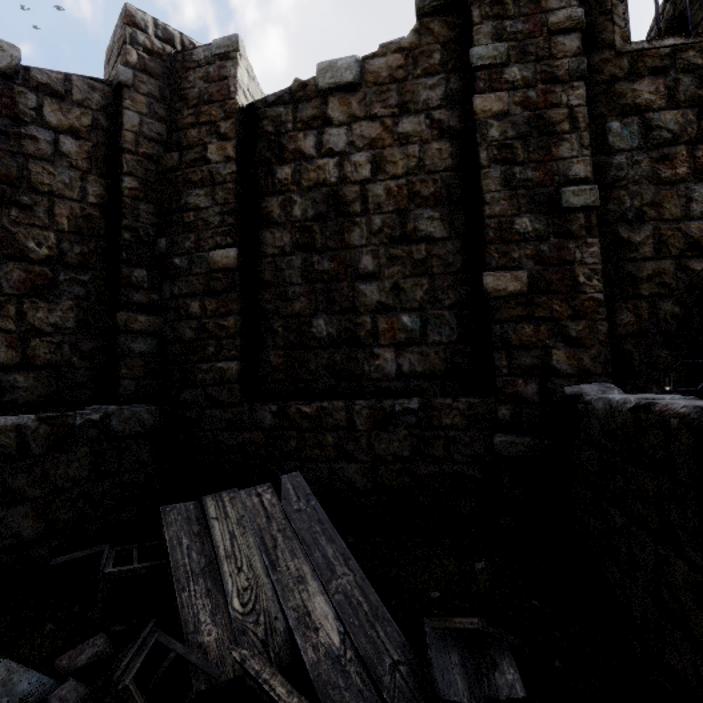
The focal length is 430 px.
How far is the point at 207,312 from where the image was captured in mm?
6261

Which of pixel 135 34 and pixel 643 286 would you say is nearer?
pixel 643 286

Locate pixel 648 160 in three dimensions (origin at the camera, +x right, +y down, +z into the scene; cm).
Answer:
(370, -238, 538)

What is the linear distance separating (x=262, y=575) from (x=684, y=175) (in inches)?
257

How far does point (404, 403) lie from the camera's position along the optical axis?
18.3 feet

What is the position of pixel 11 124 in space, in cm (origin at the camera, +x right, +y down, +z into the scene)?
(-449, -298, 554)

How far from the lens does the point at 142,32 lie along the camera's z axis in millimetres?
6473

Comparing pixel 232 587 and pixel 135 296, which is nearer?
pixel 232 587

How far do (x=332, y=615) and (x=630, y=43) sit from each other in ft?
24.6

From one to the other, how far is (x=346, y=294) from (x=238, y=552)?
3.61 m

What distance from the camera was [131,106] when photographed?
630 cm

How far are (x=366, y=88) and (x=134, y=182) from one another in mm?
3699

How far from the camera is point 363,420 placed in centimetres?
569

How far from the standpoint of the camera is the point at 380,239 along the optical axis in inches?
238

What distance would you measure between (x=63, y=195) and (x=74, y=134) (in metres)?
0.94

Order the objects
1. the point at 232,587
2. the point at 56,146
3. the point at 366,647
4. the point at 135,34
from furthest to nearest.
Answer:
the point at 135,34 > the point at 56,146 > the point at 232,587 > the point at 366,647

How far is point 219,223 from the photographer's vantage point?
6.31 m

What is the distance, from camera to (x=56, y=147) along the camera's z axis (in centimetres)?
587

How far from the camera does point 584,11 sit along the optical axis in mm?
5714

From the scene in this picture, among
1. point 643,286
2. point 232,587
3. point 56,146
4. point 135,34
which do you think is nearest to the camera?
point 232,587

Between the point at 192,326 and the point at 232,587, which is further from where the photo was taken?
the point at 192,326

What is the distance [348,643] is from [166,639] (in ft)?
4.24

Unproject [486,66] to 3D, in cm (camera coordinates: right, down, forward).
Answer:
(173, -369, 555)
